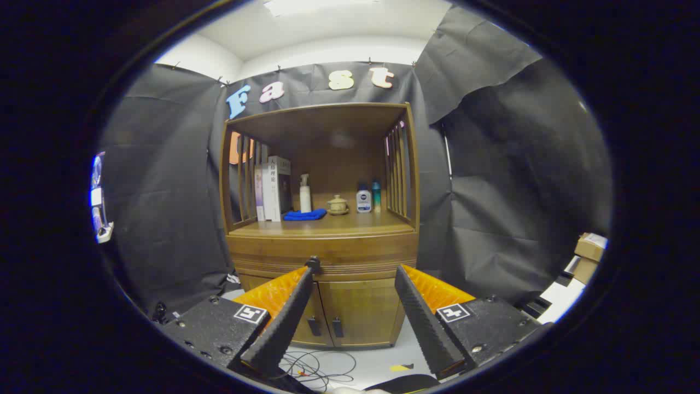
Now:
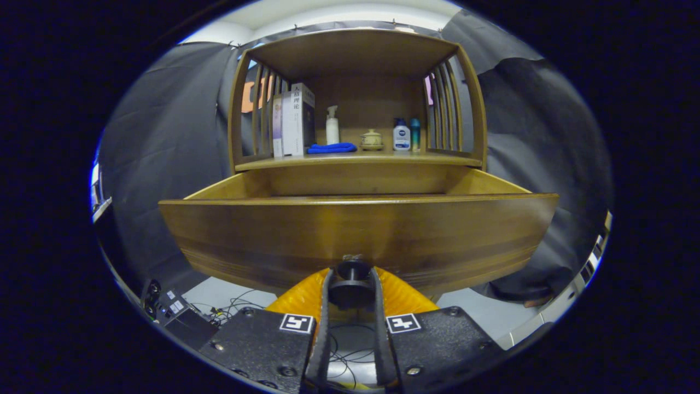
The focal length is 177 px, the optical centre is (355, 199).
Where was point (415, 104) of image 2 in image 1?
[377, 165]
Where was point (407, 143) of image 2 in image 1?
[368, 206]
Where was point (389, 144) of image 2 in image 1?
[353, 207]
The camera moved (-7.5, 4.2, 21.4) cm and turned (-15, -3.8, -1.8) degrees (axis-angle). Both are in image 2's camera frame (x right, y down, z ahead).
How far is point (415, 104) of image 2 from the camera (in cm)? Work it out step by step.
In image 1: (377, 165)
Lens distortion: too large to triangulate
Depth by eye: about 54.8 cm
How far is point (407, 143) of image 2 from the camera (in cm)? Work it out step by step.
In image 1: (368, 206)
Lens distortion: too large to triangulate
Depth by eye: about 57.3 cm
